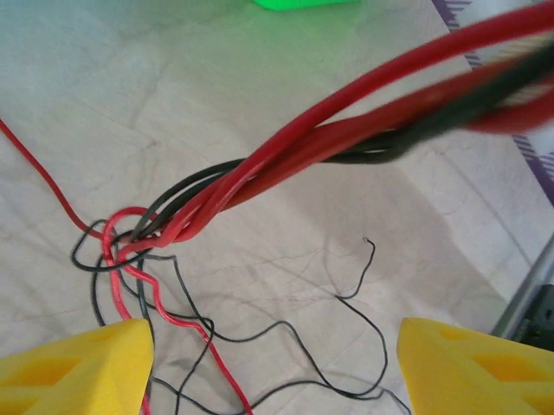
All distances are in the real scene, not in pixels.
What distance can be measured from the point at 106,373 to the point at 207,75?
0.230 metres

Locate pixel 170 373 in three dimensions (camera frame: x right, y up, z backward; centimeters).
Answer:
(-5.6, -9.0, -18.4)

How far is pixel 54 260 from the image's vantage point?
174mm

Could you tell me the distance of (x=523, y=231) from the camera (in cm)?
41.5

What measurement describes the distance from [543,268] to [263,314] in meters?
0.386

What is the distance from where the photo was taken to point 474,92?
0.206 ft

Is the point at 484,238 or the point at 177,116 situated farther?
the point at 484,238

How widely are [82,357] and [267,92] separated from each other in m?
0.248

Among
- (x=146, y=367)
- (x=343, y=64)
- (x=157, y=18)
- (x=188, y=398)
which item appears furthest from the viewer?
(x=343, y=64)

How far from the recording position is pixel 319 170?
282mm

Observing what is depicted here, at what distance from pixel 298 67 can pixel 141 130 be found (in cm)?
16.0

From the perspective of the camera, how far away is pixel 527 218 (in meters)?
0.431

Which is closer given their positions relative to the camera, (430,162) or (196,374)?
(196,374)

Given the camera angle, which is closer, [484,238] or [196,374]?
[196,374]

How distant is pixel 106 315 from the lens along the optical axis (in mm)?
178

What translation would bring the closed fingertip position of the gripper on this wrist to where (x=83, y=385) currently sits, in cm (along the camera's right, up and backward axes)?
(-3.6, 0.3, 3.1)

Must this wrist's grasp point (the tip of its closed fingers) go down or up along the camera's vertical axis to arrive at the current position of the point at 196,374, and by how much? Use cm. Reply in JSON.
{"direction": "down", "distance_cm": 5.8}

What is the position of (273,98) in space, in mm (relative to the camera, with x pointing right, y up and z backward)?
(1, 91, -281)

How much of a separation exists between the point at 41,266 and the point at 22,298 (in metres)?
0.017

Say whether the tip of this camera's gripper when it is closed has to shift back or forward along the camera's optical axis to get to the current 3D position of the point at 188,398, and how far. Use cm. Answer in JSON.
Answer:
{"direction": "forward", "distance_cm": 9.2}

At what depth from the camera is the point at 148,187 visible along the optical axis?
20.9 cm

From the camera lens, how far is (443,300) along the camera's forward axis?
12.07 inches

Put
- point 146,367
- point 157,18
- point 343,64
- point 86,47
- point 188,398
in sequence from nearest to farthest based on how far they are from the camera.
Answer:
1. point 146,367
2. point 188,398
3. point 86,47
4. point 157,18
5. point 343,64

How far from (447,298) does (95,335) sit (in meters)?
0.311

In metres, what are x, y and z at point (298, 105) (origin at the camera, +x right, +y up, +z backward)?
(0.023, 0.089, -0.293)

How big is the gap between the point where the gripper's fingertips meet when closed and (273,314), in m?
0.135

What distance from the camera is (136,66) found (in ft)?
0.754
